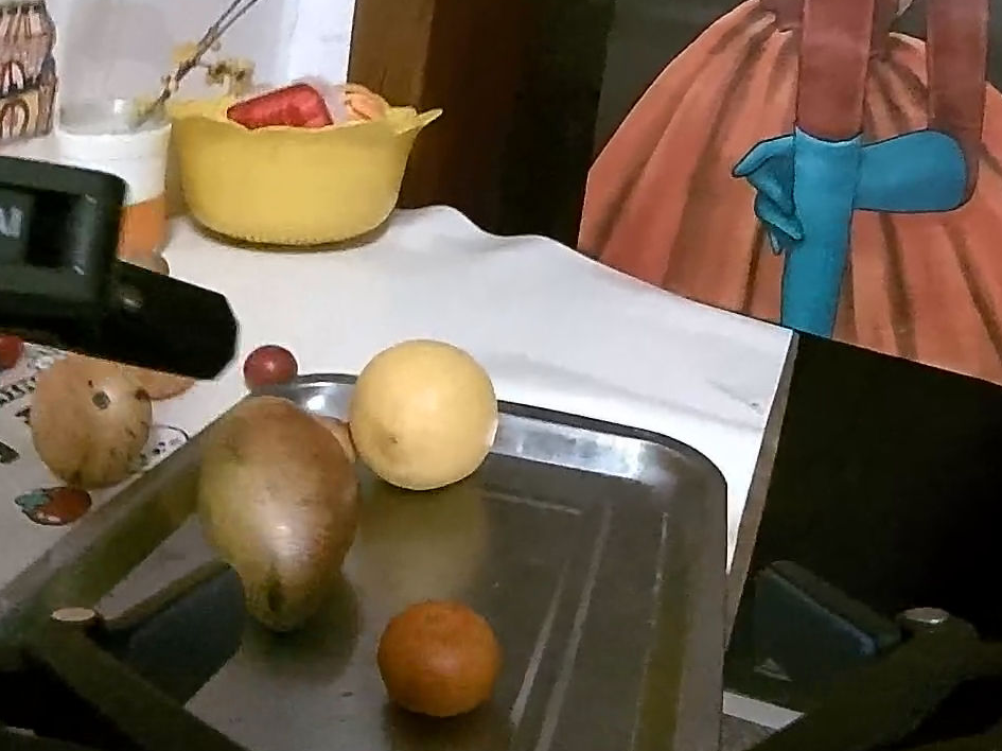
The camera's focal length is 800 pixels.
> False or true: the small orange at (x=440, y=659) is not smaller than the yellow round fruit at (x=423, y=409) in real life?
false
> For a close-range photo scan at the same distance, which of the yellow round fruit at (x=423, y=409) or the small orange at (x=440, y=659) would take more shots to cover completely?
the yellow round fruit
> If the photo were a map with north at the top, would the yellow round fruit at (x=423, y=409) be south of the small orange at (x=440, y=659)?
no
